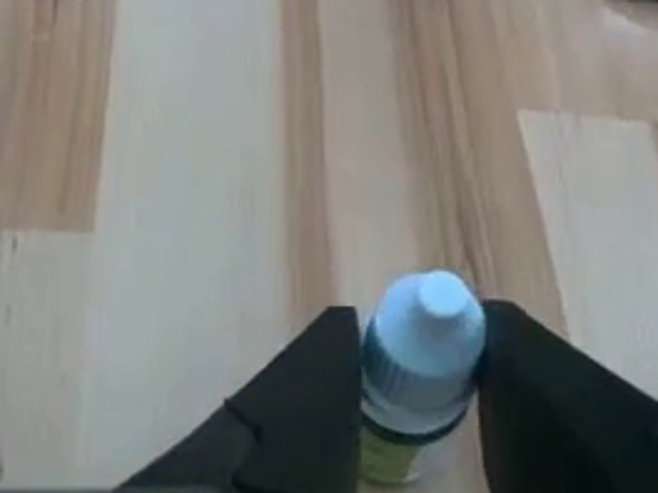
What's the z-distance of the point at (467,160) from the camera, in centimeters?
Looks like 16.9 cm.
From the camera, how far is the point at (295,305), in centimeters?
It's about 14.4 cm away.
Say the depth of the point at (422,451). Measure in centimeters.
The point at (422,451) sits about 11.6 cm away.
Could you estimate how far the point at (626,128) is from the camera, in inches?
7.2 in from the camera.
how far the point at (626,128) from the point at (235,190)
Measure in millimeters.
Roughly 94 mm.
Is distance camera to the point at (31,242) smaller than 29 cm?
yes
